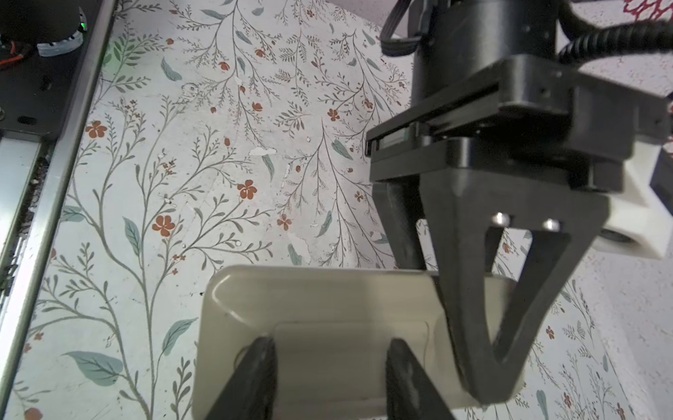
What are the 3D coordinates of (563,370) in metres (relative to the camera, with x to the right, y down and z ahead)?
(0.303, 0.198, 0.453)

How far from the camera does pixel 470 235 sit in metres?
0.105

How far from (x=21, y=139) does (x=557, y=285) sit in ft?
1.089

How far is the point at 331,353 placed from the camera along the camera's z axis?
10.7cm

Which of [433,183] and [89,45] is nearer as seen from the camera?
[433,183]

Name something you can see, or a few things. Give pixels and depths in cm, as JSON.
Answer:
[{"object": "beige tray", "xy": [335, 317], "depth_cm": 10.8}]

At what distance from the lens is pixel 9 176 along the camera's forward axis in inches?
8.24

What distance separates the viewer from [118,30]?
0.287 metres

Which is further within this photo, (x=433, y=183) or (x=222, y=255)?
(x=222, y=255)

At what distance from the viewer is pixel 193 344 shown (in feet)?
0.771

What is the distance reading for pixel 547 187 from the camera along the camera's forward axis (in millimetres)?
107

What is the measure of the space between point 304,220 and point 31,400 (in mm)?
216

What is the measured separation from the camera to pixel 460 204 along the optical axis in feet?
0.329

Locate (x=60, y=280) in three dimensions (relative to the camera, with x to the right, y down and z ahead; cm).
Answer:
(-18.0, 4.2, 20.7)

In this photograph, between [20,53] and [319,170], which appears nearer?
[20,53]

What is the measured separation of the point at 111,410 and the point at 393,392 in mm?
200

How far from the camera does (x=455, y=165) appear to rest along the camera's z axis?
0.100m

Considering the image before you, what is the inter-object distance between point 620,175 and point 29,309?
1.009ft
